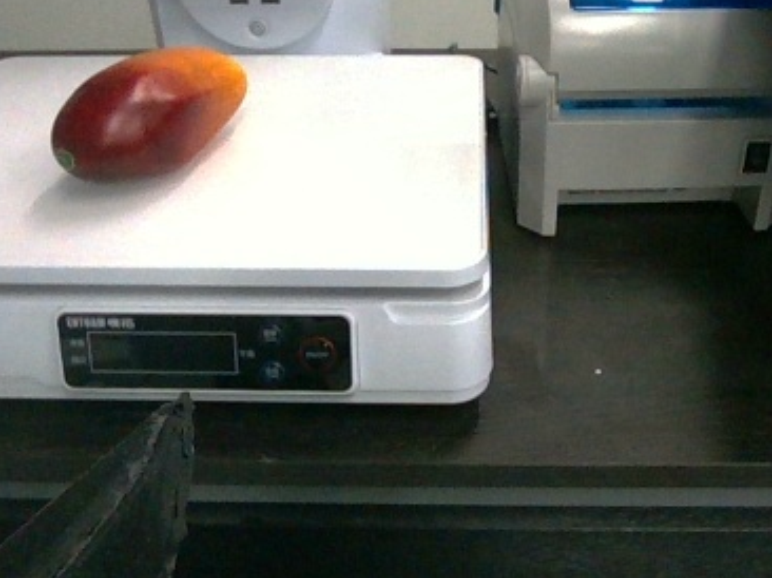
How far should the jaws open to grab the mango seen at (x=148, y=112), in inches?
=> I'd estimate 2.5 in.
